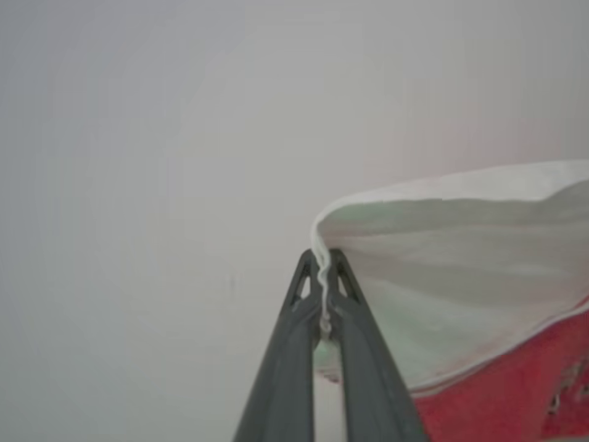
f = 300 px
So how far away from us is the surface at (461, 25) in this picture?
The estimated depth of the surface at (461, 25) from the camera is 32.9 cm.
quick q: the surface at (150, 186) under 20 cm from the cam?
no
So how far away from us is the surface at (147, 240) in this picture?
The distance between the lens and the surface at (147, 240) is 35.6 cm.
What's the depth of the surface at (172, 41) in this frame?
From where the picture was taken, the surface at (172, 41) is about 33.6 cm away.
